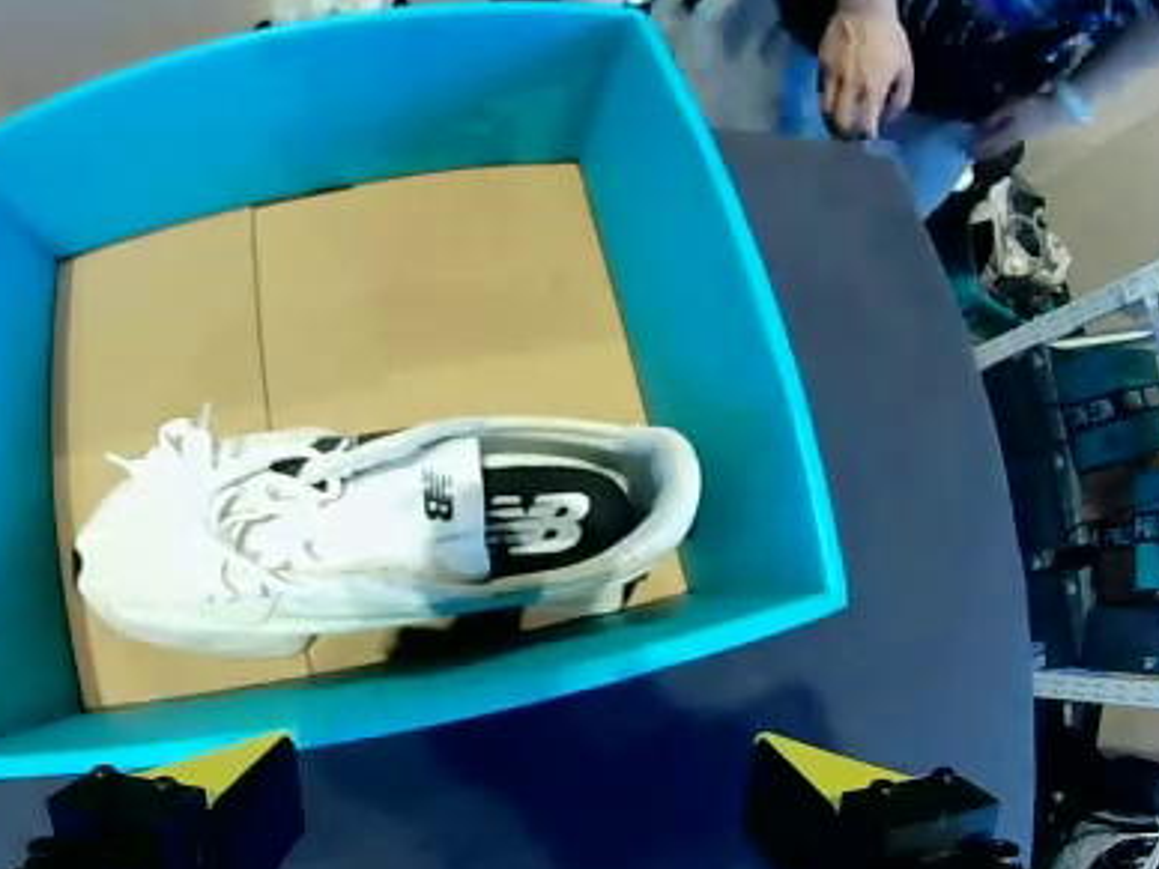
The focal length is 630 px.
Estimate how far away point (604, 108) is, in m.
0.306
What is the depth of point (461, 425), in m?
0.236
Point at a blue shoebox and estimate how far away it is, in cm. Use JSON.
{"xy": [261, 117], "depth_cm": 26.0}
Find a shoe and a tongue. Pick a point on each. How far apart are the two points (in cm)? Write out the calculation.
Shoe: pixel (255, 544), depth ≈ 23.4 cm
Tongue: pixel (413, 515), depth ≈ 22.7 cm
Gap across the image ≈ 6.7 cm
Depth gap = 23.4 − 22.7 = 0.7 cm
Distance = √(gap across the image² + depth gap²) = √(6.7² + 0.7²) = 6.7 cm
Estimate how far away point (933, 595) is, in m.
0.381
